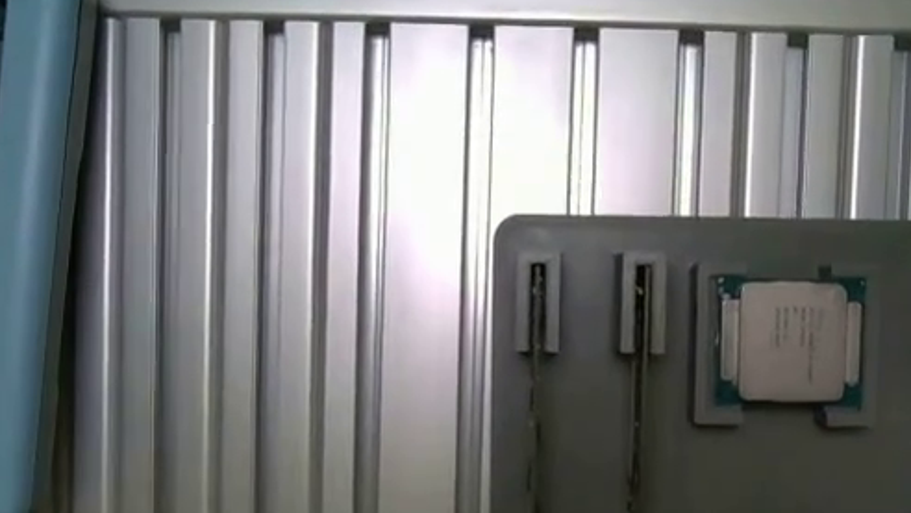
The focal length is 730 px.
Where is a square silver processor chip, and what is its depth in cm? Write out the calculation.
Location: (787, 332)
Edge pixels: (721, 342), (858, 342)
Size in the image = 858 - 721 = 137 px
True size ≈ 4.8 cm
Distance from the camera = focal length × true size / size in the image = 730 × 4.8 / 137 = 25.6 cm
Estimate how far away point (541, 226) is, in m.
0.271
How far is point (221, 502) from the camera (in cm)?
28.4
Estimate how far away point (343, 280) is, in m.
0.280
